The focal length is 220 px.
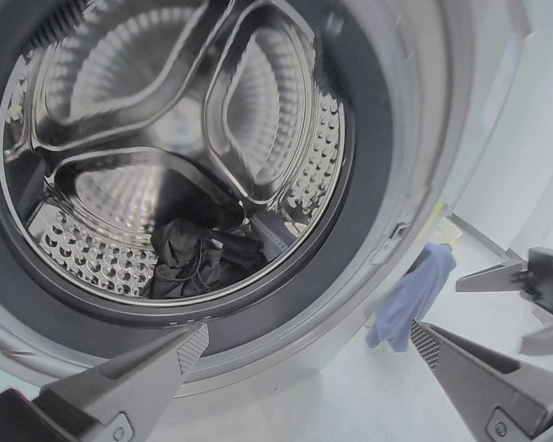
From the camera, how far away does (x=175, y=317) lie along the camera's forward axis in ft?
0.741

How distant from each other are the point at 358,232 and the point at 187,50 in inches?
12.95

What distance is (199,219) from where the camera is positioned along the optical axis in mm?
442

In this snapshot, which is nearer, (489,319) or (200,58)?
(200,58)

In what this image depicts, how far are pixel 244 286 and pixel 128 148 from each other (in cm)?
27.7

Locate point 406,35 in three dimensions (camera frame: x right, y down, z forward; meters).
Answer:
(0.064, -0.097, 0.077)

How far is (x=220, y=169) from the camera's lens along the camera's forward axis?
1.286 ft

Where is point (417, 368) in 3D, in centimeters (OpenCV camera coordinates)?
(42.1, 46.6, 51.0)

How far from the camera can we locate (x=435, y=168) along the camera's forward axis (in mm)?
163

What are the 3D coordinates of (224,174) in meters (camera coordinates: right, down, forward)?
(-0.099, -0.087, 0.404)

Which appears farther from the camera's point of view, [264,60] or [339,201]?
[264,60]

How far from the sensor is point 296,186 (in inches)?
18.36

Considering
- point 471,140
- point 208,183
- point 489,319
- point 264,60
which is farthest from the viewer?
point 489,319

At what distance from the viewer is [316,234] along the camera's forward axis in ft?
0.798

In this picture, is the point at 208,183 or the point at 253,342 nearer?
the point at 253,342

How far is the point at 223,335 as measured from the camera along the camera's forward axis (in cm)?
21.7

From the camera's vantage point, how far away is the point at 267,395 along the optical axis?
0.412 meters

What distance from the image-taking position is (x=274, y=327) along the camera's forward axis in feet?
0.708

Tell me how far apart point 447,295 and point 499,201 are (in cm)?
140.9

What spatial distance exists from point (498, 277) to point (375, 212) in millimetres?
127

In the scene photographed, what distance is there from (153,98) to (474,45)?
0.370m

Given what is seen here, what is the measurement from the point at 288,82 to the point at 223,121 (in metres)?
0.142

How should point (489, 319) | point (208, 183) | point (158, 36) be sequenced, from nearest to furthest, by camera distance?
1. point (158, 36)
2. point (208, 183)
3. point (489, 319)
